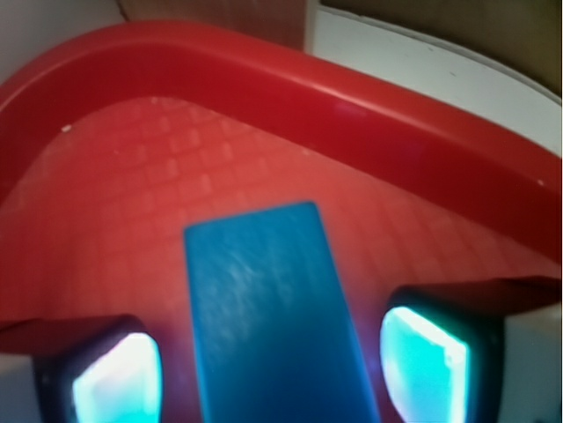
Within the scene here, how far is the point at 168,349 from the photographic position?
68mm

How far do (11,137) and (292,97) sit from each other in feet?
0.28

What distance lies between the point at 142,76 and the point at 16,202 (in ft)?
0.18

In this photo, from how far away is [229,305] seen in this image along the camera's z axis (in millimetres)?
59

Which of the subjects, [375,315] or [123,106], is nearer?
[375,315]

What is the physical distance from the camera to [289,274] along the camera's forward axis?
60 mm

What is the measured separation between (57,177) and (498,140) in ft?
0.39

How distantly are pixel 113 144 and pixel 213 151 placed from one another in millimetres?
32

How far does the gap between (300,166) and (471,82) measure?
0.07 metres

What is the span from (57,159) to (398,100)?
0.323 feet

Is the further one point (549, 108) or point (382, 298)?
point (549, 108)

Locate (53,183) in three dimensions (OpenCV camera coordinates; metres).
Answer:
(-0.065, -0.010, 0.084)

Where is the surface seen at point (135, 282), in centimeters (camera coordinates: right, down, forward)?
(-3.4, 1.7, 7.4)

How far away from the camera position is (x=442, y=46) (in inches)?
3.94

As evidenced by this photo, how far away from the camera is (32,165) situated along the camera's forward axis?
3.39 inches

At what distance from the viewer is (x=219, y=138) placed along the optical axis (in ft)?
0.28

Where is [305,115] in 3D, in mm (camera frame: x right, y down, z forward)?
(10, -26, 76)

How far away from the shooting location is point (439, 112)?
65 mm

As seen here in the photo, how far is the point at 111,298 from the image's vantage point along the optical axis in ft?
0.24

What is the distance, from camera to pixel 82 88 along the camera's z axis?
86 millimetres
